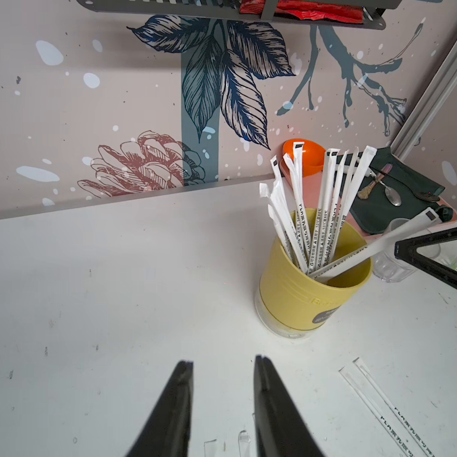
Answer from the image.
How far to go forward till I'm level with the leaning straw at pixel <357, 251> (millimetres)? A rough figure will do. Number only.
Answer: 189
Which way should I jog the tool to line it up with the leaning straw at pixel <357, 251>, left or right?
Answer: right
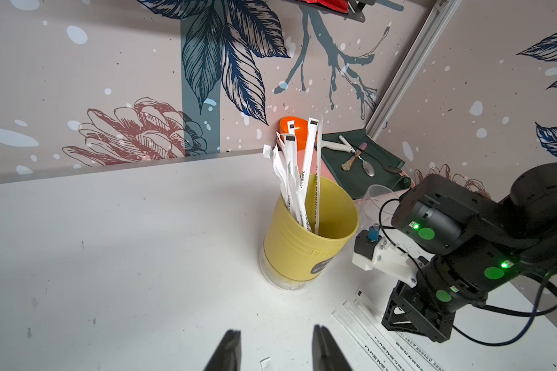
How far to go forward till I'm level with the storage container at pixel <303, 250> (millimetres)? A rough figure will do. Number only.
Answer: 187
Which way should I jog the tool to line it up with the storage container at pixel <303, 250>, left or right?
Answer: right
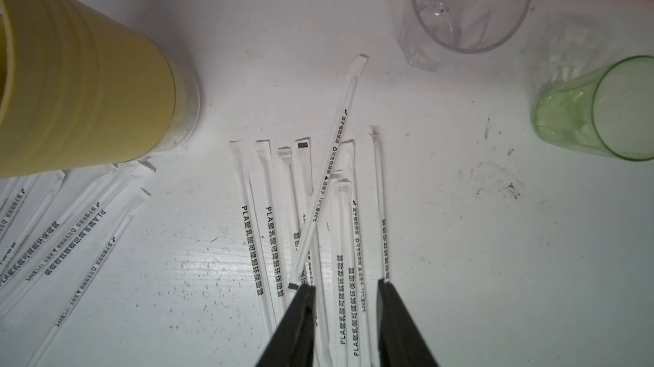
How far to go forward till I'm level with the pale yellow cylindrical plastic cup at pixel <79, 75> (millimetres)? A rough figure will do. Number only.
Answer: 76
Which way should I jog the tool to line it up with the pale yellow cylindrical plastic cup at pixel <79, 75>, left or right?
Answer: left
